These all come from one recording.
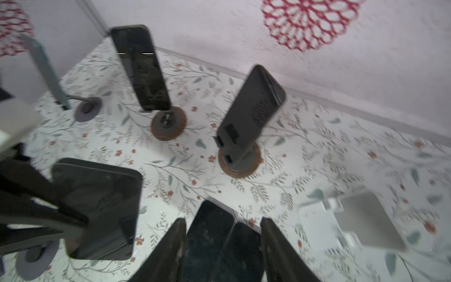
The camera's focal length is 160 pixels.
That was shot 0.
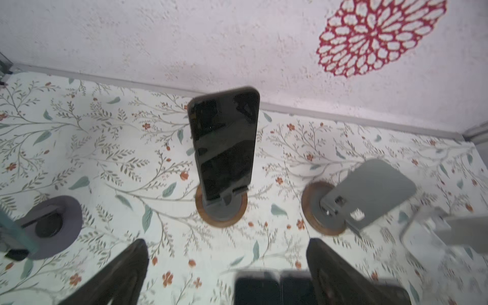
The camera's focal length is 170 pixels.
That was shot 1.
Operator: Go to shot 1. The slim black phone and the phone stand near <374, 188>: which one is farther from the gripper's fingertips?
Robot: phone stand
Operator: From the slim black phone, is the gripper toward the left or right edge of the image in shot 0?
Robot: right
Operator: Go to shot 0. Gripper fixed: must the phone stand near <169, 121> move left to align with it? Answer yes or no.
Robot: no
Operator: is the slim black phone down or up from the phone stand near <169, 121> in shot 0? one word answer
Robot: up
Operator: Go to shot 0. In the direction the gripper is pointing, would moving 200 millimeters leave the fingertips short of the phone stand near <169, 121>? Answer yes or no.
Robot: yes
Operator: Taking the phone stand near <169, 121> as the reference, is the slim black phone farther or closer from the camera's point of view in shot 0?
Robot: closer
